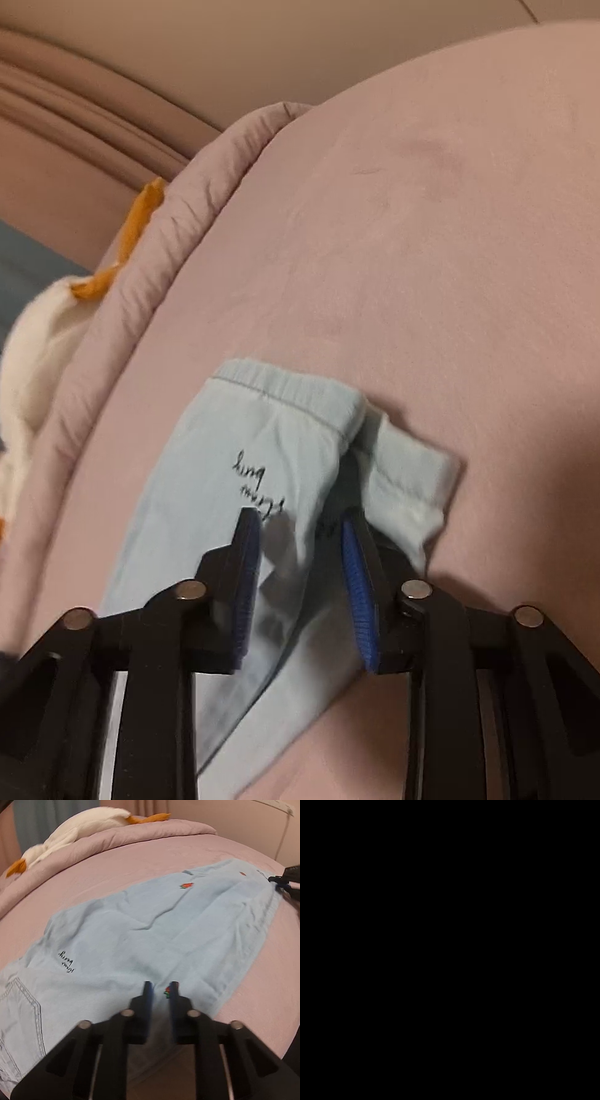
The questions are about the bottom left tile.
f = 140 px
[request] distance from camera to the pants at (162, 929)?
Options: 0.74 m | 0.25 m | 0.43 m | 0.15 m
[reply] 0.15 m
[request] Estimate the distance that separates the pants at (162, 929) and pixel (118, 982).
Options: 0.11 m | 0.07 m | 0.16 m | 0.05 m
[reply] 0.07 m
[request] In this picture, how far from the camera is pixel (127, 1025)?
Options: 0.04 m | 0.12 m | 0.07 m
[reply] 0.07 m
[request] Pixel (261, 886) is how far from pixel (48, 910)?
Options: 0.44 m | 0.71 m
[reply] 0.44 m
